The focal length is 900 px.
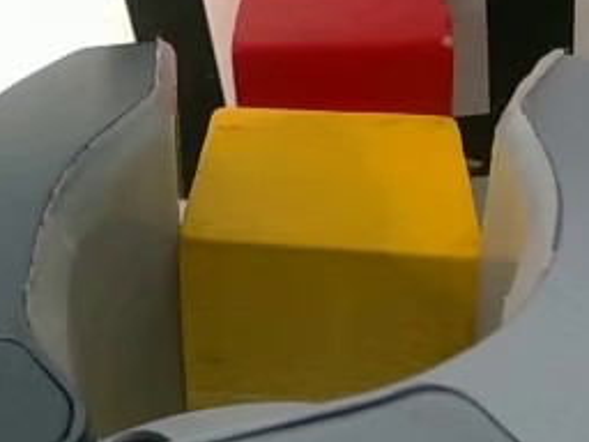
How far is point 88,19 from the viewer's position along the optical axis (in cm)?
20.5

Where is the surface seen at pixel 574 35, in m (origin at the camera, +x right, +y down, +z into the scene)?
(0.061, -0.041, 0.204)

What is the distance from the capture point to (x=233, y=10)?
0.20 meters

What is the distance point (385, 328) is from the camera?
0.12m

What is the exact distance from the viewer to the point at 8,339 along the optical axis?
0.242 ft

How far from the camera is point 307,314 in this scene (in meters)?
0.12

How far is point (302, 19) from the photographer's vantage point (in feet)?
0.56

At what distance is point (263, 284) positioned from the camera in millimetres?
119

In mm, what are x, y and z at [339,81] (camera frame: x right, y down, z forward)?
(8, -26, 168)

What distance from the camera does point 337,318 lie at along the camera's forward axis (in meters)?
0.12

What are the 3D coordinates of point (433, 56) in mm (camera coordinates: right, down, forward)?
(25, -30, 163)

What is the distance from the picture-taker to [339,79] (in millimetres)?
167
